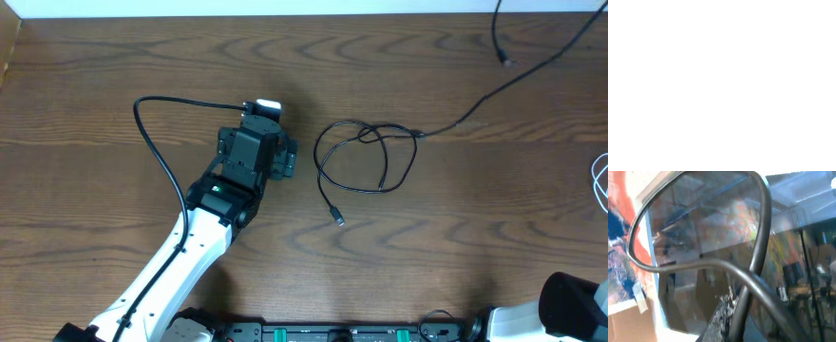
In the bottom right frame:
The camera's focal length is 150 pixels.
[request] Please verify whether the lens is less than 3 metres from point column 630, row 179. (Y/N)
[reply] Y.
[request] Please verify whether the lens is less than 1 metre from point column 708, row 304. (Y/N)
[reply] Y.
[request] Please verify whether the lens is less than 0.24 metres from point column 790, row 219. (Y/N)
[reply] N.
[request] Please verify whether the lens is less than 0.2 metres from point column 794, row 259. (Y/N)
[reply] N.
